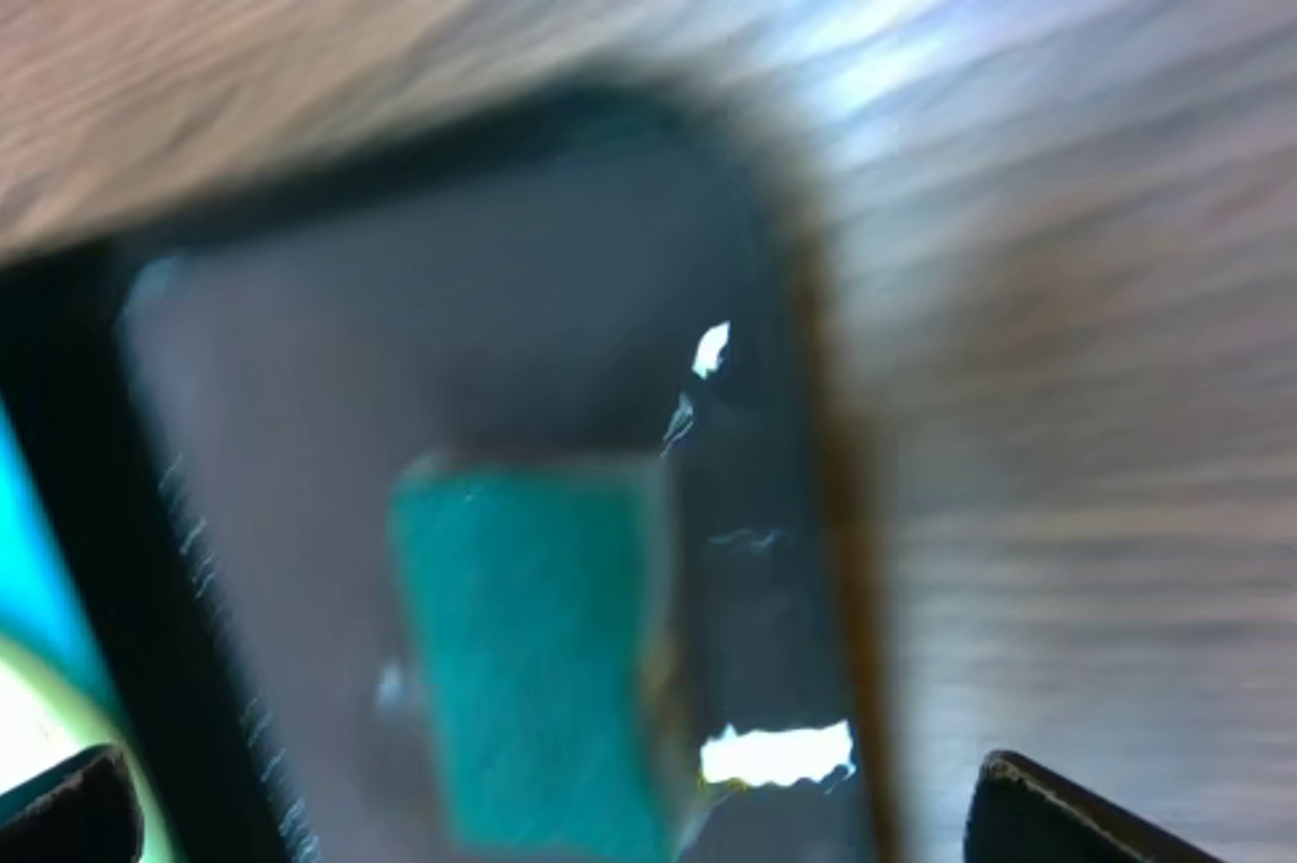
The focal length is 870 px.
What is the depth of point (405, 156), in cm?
18.8
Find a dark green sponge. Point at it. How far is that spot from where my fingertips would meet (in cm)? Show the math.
Where the fingertips would meet: at (546, 796), depth ~ 9.5 cm
Dark green sponge: at (530, 543), depth ~ 17.5 cm
Forward = object depth - fingertip depth = 17.5 - 9.5 = 8.0 cm
Right of the fingertips ~ -0.3 cm
Down from the fingertips ~ -2.2 cm
Total distance = sqrt(forward**2 + right**2 + down**2) = sqrt(8.0**2 + (-0.3)**2 + (-2.2)**2) = 8.3 cm
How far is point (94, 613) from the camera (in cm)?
22.6
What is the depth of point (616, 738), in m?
0.184
